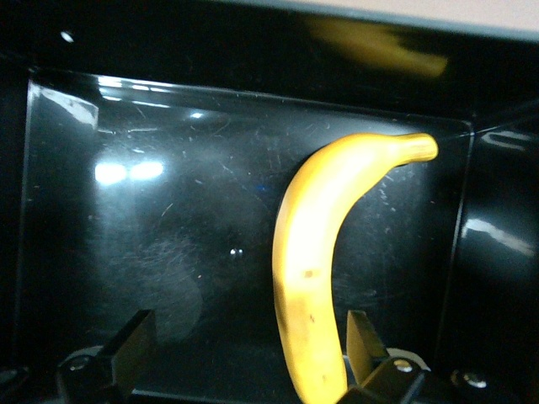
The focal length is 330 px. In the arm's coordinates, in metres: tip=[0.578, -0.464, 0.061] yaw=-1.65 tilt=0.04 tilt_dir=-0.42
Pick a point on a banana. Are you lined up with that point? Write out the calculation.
Banana: at (347, 167)
Going straight down, the gripper lands at: (256, 290)
Gap right in the image ~ 0.055 m
Gap up in the image ~ 0.082 m
Image right, in the arm's axes = (cos(yaw), sin(yaw)) = (cos(-1.65), sin(-1.65)) = (-0.079, -0.997)
Image up, in the arm's axes = (-sin(yaw), cos(yaw)) = (0.997, -0.079)
Move = gap right * image right + gap up * image up = 0.055 * (-0.079, -0.997) + 0.082 * (0.997, -0.079) = (0.077, -0.061) m
Goal = tip + move = (0.578, -0.464) + (0.077, -0.061) = (0.655, -0.525) m
Distance to move = sqrt(0.077**2 + (-0.061)**2) = 0.098 m
Lined up (within 0.02 m)? 0.098 >= 0.02, so no
